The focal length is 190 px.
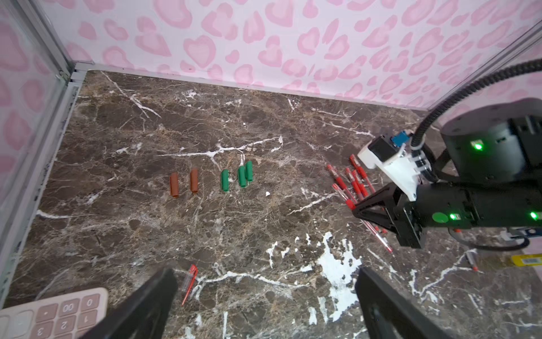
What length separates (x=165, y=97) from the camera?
43.7cm

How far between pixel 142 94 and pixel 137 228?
11.04 inches

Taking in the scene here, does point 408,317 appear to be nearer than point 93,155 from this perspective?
Yes

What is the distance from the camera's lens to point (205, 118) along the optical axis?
44.1cm

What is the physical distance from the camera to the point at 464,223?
22.7cm

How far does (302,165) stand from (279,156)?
0.059m

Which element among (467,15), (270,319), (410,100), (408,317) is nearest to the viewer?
(408,317)

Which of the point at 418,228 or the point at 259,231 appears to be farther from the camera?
the point at 259,231

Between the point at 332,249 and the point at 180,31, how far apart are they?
21.30 inches

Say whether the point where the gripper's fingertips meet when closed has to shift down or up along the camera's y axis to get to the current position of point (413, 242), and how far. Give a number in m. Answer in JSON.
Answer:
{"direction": "down", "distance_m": 0.042}

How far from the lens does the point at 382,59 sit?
1.817 ft

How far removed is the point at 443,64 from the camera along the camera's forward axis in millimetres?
601

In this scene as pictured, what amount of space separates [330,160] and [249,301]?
1.136ft

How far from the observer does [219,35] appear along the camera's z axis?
0.436 metres

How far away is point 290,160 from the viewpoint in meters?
0.453

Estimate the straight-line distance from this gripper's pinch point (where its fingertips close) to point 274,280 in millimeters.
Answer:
270

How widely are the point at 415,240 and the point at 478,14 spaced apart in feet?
2.039

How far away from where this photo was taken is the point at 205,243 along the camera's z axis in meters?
0.326

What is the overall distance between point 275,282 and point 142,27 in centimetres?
54.4

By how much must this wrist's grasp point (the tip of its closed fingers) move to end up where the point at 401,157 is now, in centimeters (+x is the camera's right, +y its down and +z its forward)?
(19.0, -6.6, 16.6)

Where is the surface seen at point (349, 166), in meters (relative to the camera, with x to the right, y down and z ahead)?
(0.226, -0.007, 0.498)

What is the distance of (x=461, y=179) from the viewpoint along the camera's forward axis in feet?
0.718

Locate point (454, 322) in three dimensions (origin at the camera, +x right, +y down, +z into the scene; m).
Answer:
(0.389, 0.291, 0.386)

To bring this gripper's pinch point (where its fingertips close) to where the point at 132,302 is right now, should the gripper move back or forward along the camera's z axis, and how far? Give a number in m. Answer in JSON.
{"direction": "back", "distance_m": 0.024}

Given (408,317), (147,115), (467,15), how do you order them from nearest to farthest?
1. (408,317)
2. (147,115)
3. (467,15)

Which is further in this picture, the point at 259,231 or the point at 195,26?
the point at 195,26

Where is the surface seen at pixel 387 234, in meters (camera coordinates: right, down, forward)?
(0.284, 0.140, 0.436)
